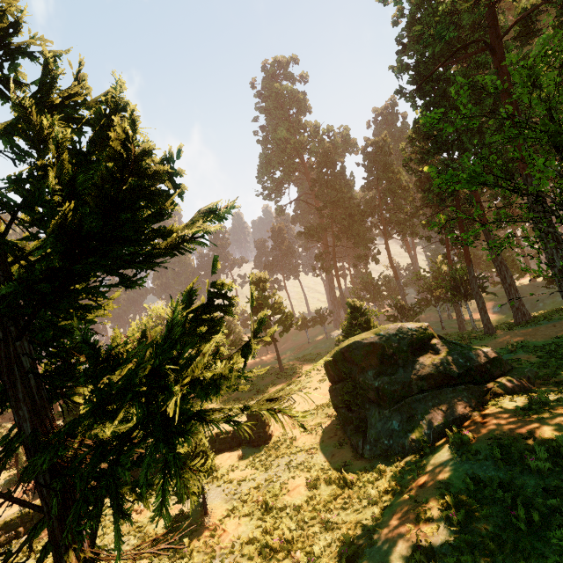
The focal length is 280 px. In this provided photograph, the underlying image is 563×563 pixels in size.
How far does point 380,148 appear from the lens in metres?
43.9

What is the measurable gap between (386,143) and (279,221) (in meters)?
38.8

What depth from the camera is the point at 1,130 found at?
4172 mm

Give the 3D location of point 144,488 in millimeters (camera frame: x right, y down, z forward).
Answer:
(-1141, 1728, 2348)

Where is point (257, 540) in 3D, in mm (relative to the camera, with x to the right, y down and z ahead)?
(-800, 8570, 9312)

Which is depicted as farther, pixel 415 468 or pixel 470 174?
pixel 415 468

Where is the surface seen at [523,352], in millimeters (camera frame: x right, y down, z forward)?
(14717, 4300, 17094)

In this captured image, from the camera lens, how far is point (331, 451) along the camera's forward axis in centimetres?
1345

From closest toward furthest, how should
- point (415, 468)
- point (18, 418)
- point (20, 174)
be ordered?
point (20, 174)
point (18, 418)
point (415, 468)

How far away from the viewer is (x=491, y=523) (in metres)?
6.53

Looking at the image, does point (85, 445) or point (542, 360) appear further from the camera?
point (542, 360)

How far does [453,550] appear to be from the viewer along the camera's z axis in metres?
6.36

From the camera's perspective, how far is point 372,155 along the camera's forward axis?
46125 millimetres

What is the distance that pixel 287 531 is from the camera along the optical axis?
29.2ft

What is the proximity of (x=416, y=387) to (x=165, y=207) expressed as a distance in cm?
1174

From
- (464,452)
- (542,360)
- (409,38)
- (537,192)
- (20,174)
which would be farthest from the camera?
(409,38)

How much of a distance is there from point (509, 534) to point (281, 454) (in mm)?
10343

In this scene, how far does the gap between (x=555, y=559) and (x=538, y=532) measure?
57 cm

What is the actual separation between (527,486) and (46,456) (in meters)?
9.85

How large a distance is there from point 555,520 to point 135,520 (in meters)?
14.3

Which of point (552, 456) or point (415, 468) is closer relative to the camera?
point (552, 456)

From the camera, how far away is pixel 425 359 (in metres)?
11.9

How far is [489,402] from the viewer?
1058 centimetres
